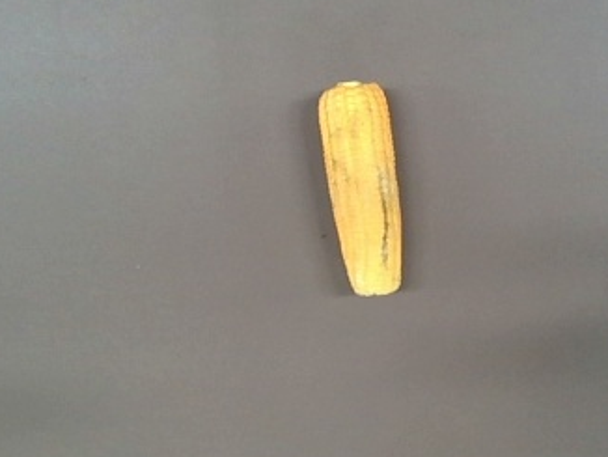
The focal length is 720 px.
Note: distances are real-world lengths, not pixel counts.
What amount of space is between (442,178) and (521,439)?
22.6 cm

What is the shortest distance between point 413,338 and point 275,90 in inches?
8.69

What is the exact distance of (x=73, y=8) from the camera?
537mm

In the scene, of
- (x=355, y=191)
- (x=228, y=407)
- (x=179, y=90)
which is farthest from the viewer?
(x=228, y=407)

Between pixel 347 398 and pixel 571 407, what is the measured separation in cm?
18.3

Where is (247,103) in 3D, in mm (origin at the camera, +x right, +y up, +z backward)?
(-42, 93, -545)

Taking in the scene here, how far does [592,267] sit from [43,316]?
43.4 cm

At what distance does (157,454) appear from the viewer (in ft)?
1.951

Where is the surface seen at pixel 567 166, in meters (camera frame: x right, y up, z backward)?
(0.202, 0.047, -0.543)

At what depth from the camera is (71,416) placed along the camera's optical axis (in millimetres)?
592

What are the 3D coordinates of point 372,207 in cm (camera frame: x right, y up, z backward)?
(4.9, 1.4, -51.1)

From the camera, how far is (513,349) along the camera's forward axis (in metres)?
0.569

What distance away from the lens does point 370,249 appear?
519 mm

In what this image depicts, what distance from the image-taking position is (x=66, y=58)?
0.543 metres

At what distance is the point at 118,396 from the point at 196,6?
0.311 meters

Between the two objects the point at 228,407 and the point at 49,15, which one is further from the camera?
the point at 228,407

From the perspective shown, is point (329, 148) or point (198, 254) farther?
point (198, 254)

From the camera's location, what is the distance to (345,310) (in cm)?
56.9

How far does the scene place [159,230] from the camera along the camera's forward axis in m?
0.563

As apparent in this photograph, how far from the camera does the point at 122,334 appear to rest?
57.8 cm

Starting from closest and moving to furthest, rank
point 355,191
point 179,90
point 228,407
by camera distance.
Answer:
point 355,191
point 179,90
point 228,407

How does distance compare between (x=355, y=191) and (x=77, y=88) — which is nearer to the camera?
(x=355, y=191)

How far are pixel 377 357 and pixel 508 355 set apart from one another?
4.13 inches
